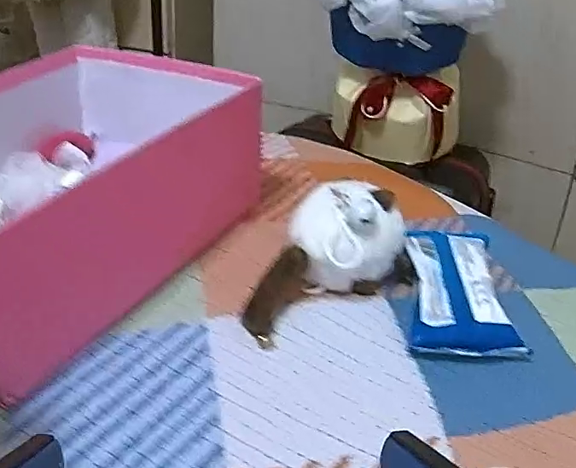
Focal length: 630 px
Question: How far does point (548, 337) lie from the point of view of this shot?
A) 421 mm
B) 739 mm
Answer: A

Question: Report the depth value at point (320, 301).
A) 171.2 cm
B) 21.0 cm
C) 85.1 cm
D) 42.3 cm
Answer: D

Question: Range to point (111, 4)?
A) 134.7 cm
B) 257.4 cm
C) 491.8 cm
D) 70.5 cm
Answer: A

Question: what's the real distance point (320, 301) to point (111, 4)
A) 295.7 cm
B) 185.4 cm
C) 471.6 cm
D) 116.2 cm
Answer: D

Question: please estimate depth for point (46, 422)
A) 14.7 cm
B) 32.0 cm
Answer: B

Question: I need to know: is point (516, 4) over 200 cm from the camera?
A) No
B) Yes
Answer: A

